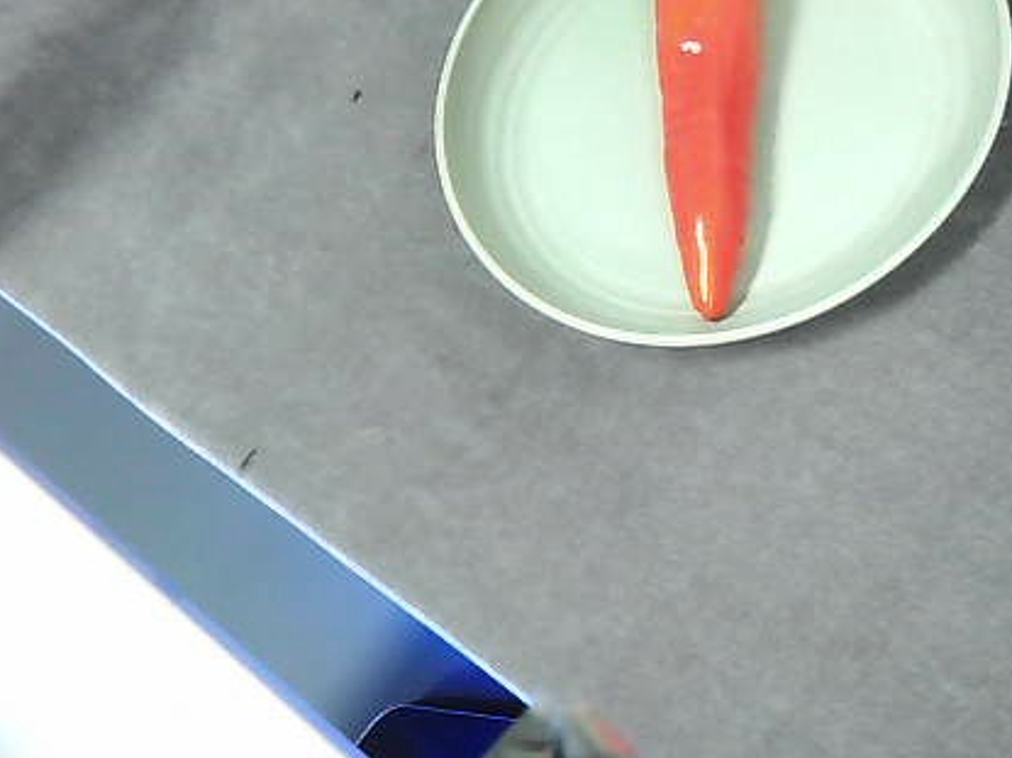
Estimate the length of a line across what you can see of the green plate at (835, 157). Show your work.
Actual size ≈ 19.6 cm
Opposite edges: (435, 143), (993, 143)
Apparent size = 993 - 435 = 558 px
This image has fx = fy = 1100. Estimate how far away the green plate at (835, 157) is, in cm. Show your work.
Depth = focal length * actual size / apparent size = 1100 * 19.6 / 558 = 38.6 cm
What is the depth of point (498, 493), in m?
0.392
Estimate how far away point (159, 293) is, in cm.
45.5
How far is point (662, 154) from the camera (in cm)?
40.7
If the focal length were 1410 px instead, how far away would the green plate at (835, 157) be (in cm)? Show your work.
Depth = focal length * actual size / apparent size = 1410 * 19.6 / 558 = 49.5 cm
